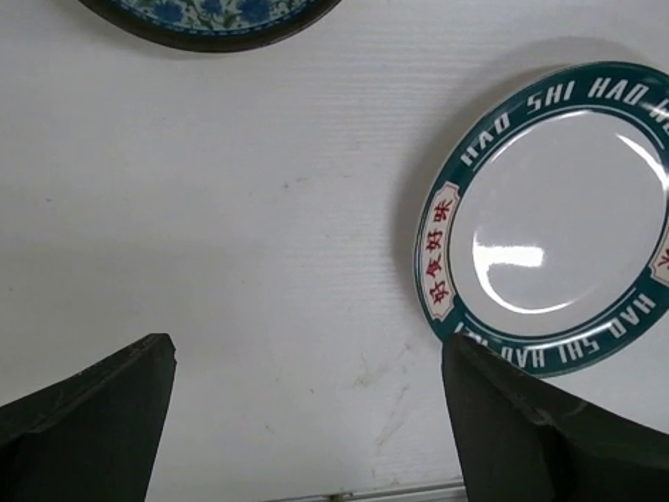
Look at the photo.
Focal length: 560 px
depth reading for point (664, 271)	32.7 cm.
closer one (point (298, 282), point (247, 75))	Point (247, 75).
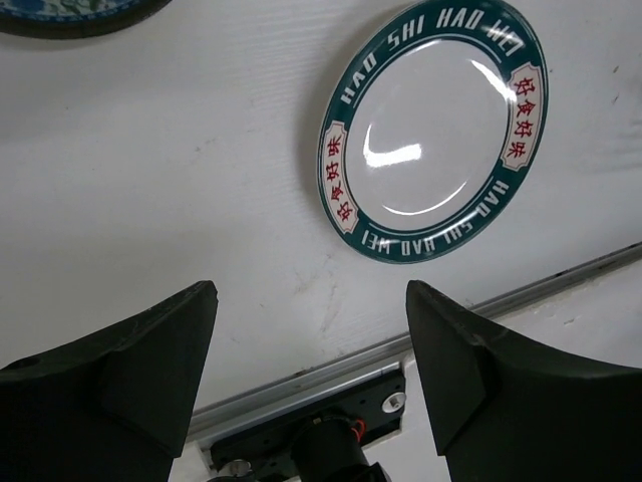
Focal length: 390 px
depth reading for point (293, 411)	37.0 cm.
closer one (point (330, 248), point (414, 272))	Point (330, 248).
